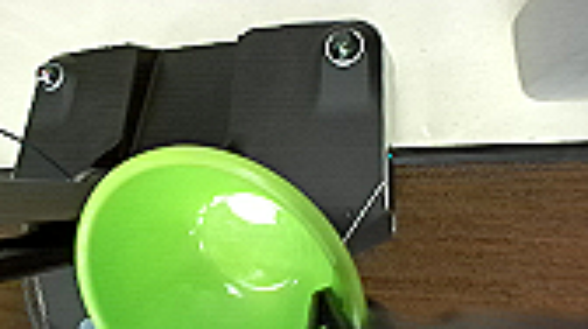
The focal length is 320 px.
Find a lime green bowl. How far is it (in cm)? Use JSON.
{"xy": [211, 250], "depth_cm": 16.8}
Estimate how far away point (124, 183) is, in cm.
14.2
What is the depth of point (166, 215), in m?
0.159
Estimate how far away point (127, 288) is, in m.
0.150
